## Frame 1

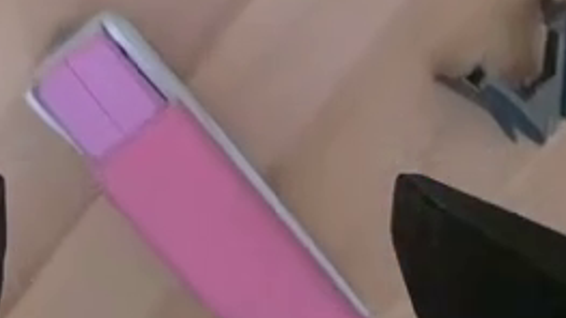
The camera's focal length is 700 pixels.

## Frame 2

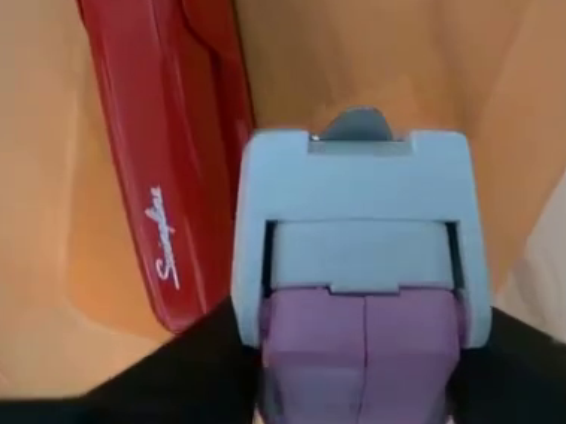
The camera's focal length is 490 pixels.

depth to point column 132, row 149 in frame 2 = 0.153 metres
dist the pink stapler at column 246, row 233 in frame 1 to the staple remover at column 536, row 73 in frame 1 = 0.138 metres
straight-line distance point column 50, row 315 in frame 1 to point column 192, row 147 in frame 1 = 0.107 metres
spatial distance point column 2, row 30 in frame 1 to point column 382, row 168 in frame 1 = 0.141 metres
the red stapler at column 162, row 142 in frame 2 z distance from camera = 0.151 metres
